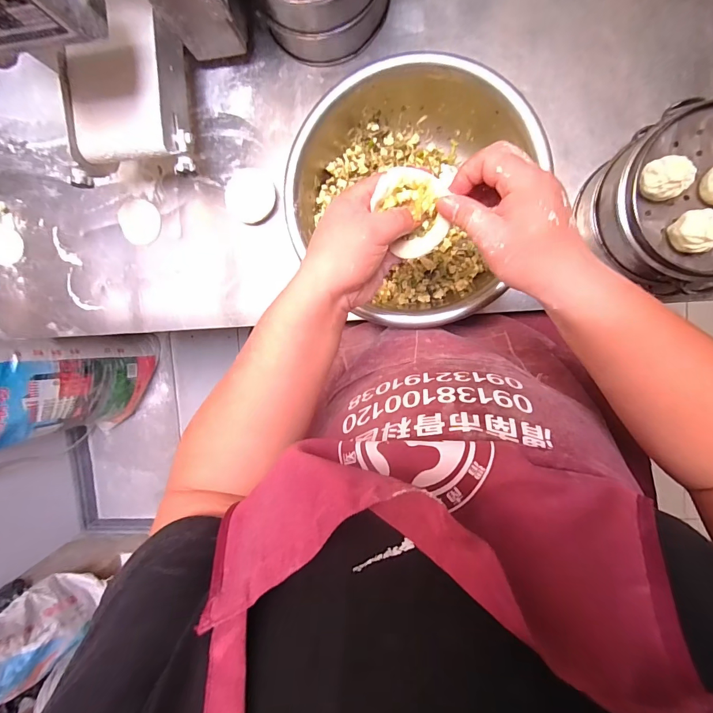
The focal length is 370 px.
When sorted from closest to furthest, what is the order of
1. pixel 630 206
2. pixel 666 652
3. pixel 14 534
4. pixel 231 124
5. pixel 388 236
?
pixel 666 652
pixel 388 236
pixel 630 206
pixel 231 124
pixel 14 534

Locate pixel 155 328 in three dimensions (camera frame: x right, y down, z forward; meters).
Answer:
(-0.347, -0.049, 0.651)

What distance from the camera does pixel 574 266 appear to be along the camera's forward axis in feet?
0.816

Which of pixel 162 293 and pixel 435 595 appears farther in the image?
pixel 162 293

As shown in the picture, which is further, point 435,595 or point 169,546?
point 169,546

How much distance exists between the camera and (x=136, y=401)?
143.9 cm

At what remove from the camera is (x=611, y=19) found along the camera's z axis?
506mm

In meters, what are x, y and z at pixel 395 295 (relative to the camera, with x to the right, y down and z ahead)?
(0.056, -0.087, 0.522)

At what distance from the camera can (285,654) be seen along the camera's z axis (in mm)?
173

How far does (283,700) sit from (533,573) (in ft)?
0.422

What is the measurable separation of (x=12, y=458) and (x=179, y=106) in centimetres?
138.6

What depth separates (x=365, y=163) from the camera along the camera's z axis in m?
0.511

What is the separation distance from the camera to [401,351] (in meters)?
0.446

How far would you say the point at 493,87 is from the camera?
1.400 ft

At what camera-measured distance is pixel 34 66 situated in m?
0.605

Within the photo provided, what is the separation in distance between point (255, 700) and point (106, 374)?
138.6 cm

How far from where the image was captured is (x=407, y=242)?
32.9 cm

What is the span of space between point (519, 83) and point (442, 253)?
0.934 feet

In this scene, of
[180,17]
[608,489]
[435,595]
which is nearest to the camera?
[435,595]

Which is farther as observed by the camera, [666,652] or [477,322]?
[477,322]

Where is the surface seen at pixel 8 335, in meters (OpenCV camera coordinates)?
(-0.616, -0.039, 0.670)

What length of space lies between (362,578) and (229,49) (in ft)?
2.242

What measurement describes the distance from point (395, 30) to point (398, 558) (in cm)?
68.3
